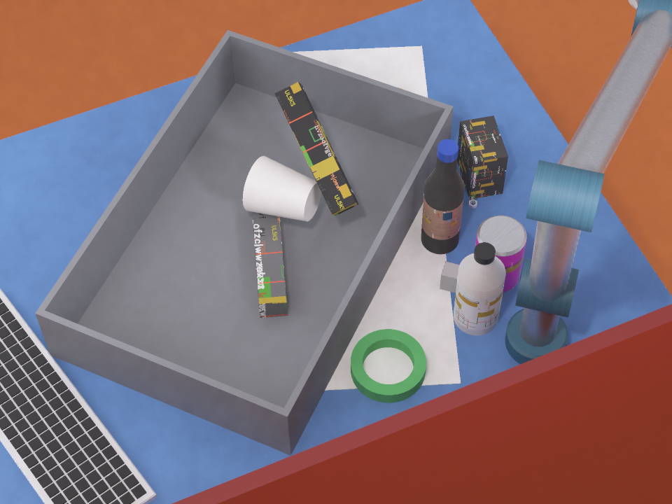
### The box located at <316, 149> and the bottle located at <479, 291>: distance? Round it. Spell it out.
Thirty-three centimetres

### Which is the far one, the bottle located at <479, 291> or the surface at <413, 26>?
The surface at <413, 26>

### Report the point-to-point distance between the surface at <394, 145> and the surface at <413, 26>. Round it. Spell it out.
Twenty-seven centimetres

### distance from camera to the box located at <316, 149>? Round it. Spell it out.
Two hundred seven centimetres

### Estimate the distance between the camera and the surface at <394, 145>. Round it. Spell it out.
Two hundred twenty-eight centimetres

